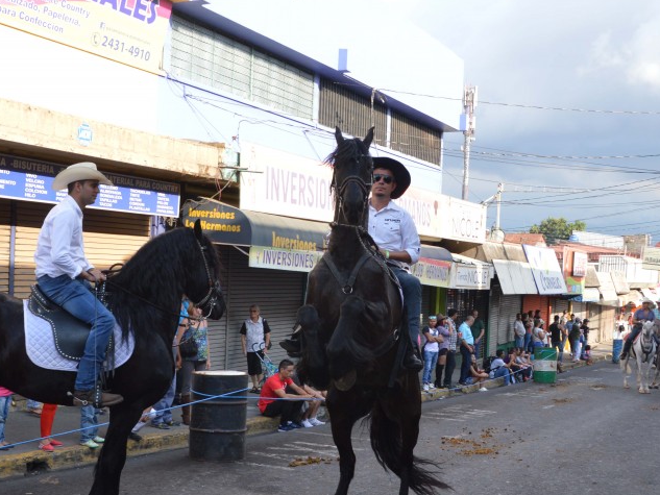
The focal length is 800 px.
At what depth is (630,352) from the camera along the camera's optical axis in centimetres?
2275

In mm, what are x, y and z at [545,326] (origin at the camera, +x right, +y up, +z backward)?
(9404, -3460, -34999)

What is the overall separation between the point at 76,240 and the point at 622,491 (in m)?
6.29

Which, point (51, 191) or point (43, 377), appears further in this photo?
point (51, 191)

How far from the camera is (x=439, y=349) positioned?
1925 cm

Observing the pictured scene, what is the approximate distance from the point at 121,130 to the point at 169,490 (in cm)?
708

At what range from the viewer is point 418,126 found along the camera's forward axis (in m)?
27.3

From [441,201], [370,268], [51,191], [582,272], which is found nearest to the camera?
[370,268]

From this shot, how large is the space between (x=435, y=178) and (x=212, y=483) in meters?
21.4

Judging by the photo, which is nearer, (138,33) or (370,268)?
(370,268)

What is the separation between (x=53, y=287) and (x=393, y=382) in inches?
108

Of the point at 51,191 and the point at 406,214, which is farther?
the point at 51,191

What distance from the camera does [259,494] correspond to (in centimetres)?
782

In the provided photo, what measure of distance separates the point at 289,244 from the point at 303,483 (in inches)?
305

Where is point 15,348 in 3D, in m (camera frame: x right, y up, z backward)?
(-2.40, -0.77, -6.07)

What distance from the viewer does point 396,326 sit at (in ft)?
20.2

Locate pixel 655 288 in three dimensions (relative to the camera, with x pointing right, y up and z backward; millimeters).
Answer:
(29388, -3691, -72772)

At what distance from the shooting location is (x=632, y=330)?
22.4m

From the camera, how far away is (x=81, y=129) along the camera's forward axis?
12.2 metres

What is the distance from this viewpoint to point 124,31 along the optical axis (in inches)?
583

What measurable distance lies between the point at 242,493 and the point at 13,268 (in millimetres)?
6317

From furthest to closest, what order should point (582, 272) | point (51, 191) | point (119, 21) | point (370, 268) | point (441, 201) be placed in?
1. point (582, 272)
2. point (441, 201)
3. point (119, 21)
4. point (51, 191)
5. point (370, 268)

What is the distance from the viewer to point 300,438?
11.7m
